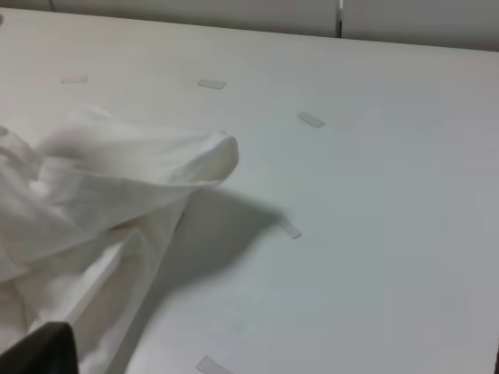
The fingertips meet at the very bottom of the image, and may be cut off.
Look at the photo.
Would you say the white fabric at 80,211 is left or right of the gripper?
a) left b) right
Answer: a) left
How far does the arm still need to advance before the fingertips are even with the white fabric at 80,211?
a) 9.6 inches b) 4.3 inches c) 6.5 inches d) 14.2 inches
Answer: a) 9.6 inches
